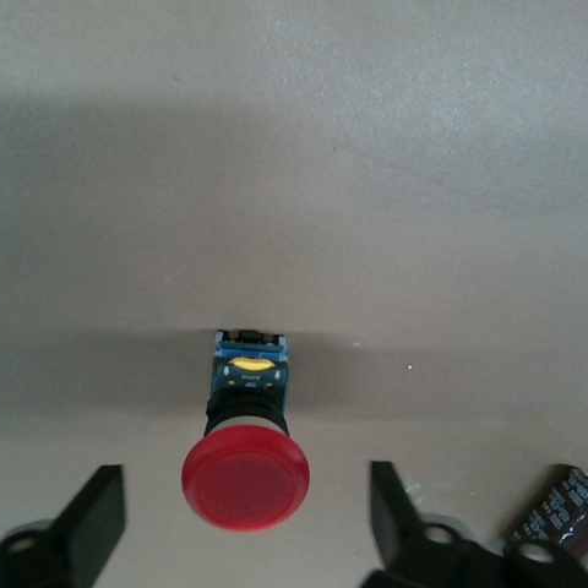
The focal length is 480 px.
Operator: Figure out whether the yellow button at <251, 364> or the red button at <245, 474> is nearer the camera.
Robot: red button
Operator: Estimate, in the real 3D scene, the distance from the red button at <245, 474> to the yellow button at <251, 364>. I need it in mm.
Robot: 42
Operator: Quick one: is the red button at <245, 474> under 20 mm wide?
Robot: Nope.
